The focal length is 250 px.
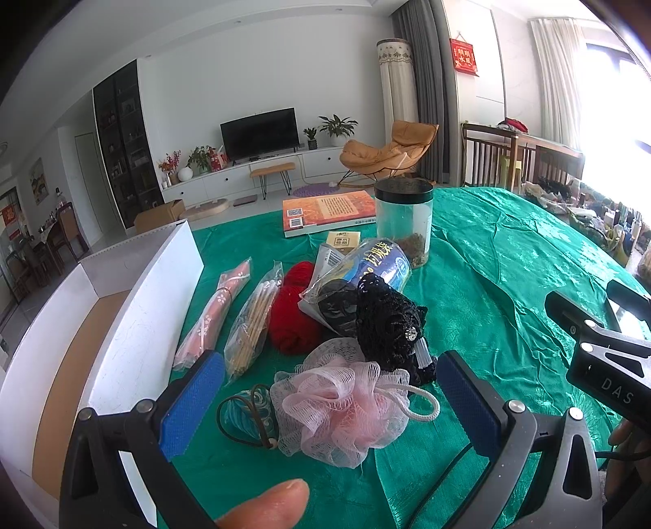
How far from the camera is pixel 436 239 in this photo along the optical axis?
0.420 m

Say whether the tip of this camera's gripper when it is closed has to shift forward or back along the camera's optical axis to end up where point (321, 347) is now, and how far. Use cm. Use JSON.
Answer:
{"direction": "forward", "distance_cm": 6.3}

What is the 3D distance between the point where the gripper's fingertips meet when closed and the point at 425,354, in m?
0.083

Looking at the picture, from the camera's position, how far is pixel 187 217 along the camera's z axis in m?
2.380

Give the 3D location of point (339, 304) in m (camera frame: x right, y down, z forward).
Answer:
(0.009, 0.021, 0.214)

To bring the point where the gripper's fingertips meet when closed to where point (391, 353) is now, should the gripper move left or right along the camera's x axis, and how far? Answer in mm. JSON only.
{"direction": "right", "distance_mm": 40}

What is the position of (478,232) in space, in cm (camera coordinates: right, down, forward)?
(29.5, -9.4, 43.0)

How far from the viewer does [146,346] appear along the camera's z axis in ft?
0.692

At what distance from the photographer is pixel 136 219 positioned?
7.473 feet

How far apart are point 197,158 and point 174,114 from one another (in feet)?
2.283

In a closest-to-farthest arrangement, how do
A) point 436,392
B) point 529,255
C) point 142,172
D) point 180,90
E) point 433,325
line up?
point 436,392 < point 433,325 < point 529,255 < point 180,90 < point 142,172

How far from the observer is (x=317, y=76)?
216.6 centimetres

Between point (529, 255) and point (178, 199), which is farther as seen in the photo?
point (178, 199)

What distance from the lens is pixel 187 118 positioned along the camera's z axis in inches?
85.30

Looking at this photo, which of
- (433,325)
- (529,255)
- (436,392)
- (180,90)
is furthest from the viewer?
(180,90)

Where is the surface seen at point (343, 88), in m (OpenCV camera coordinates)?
(0.160, -2.210, 2.283)

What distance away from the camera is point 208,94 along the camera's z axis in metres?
2.065

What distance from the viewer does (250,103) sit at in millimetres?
2241

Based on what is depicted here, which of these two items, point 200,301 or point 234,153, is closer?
point 200,301

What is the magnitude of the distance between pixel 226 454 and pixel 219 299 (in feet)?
0.616

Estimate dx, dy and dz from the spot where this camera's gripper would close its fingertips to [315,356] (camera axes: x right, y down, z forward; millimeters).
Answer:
(-10, 24, 56)

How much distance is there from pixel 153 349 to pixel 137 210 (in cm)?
348.8

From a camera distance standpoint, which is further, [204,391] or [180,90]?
[180,90]

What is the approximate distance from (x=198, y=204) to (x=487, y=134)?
324.6 centimetres

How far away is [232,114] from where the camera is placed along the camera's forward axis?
7.477ft

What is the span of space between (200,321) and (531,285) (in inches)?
18.19

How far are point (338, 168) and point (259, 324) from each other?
2.794m
